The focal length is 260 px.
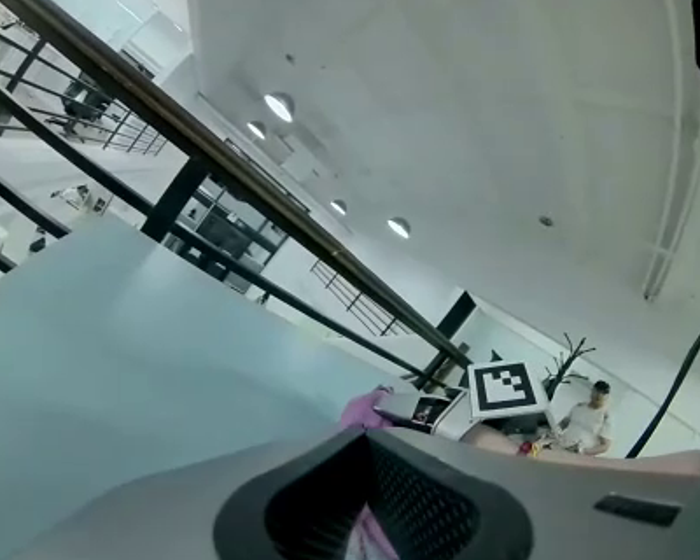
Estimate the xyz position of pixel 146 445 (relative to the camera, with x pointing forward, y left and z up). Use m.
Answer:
(0.165, 0.167, -0.132)

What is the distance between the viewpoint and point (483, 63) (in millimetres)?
2087

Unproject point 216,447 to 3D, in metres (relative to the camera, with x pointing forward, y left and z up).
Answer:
(0.217, 0.132, -0.160)

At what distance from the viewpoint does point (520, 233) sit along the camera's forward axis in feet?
12.083

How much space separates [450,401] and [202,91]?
708.2cm

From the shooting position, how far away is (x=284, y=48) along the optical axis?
10.159 ft

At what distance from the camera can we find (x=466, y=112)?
2.726 metres

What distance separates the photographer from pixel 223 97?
465.3 centimetres

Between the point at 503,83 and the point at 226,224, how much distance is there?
6454mm

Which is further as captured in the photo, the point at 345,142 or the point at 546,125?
the point at 345,142

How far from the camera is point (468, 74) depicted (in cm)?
229.9

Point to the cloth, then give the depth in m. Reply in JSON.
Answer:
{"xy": [366, 406], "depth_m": 0.314}

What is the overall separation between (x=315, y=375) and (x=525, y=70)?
3.138 m

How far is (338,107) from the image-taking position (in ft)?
12.558

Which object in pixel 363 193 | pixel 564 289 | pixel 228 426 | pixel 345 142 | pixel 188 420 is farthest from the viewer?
pixel 363 193

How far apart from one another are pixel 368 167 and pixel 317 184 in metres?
1.846

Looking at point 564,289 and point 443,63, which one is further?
point 564,289

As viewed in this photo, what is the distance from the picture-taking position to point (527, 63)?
1795 mm
